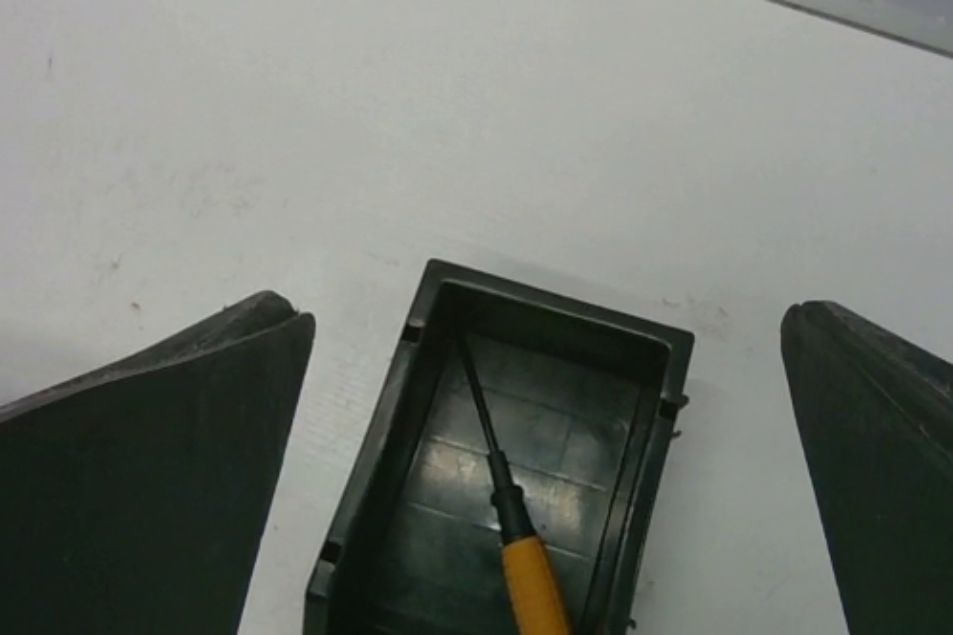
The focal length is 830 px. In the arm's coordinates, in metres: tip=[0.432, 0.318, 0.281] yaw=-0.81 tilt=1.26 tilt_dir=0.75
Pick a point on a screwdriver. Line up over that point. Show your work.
Screwdriver: at (527, 572)
Where the gripper would land: (528, 461)
Gap right in the image ≈ 0.000 m
Gap up in the image ≈ -0.050 m
Image right, in the arm's axes = (cos(yaw), sin(yaw)) = (cos(-0.81), sin(-0.81)) = (0.689, -0.724)
Image up, in the arm's axes = (-sin(yaw), cos(yaw)) = (0.724, 0.689)
Move = gap right × image right + gap up × image up = 0.000 × (0.689, -0.724) + (-0.050) × (0.724, 0.689) = (-0.036, -0.034) m
Goal = tip + move = (0.432, 0.318) + (-0.036, -0.034) = (0.396, 0.284) m
Length of the move = √((-0.036)² + (-0.034)²) = 0.050 m
Already lined up (within 0.02 m)? 0.050 ≥ 0.02, so no
